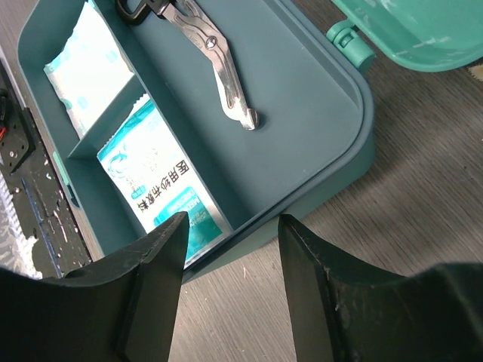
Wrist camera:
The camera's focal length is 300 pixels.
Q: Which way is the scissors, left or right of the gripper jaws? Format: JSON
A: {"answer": "left"}
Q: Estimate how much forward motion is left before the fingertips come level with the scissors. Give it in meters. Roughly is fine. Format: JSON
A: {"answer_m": 0.10}
